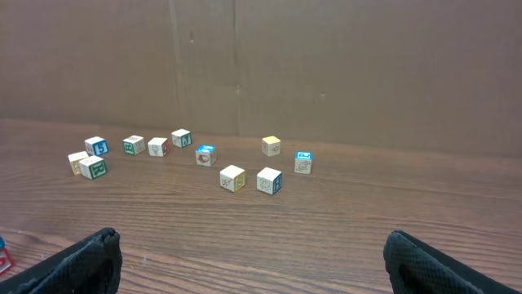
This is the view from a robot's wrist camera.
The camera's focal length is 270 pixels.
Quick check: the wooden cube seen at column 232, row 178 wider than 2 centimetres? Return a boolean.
True
